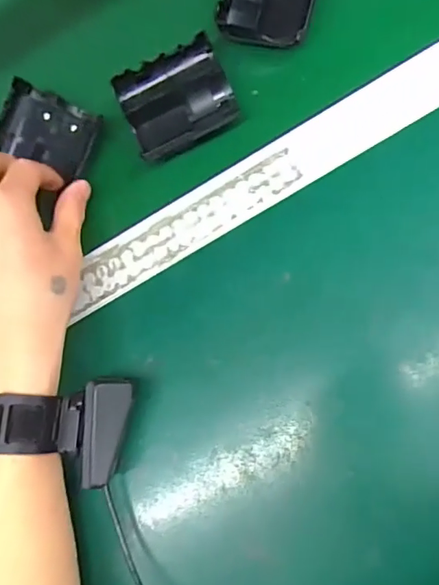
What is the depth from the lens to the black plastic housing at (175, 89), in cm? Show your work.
Edges: (128, 123), (225, 75)
Physical size across the line of sight ≈ 8.0 cm
Size in pixels = √((225 − 128)² + (123 − 75)²) = 108 px
Focal length ≈ 490 px
Distance = focal length × physical size ÷ size in pixels = 490 × 8.0 ÷ 108 = 36.3 cm
